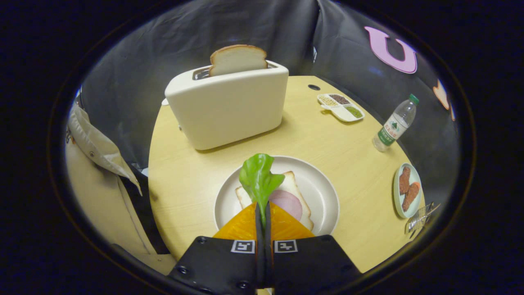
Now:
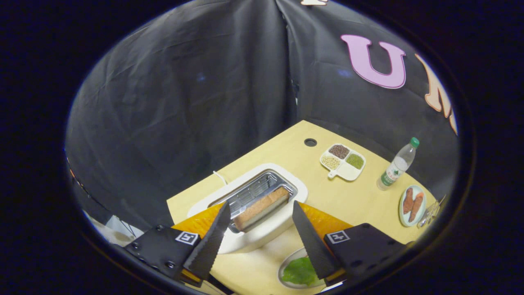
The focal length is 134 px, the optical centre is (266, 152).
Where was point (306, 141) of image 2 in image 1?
[310, 85]
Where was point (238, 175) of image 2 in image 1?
hidden
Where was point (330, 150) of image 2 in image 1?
[330, 95]
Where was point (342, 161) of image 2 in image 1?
[340, 105]
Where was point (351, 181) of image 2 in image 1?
[345, 122]
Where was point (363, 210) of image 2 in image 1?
[351, 153]
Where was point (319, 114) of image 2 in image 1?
[331, 75]
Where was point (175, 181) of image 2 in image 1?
hidden
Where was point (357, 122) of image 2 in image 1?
[366, 88]
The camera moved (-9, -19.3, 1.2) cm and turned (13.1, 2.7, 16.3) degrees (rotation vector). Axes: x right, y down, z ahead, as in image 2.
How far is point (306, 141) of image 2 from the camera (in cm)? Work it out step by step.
Same point in image 1: (310, 85)
Lens distortion: too large to triangulate
Estimated depth ≈ 57.7 cm
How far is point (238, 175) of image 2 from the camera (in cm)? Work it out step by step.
Same point in image 1: hidden, so can't triangulate
Estimated depth ≈ 47.7 cm
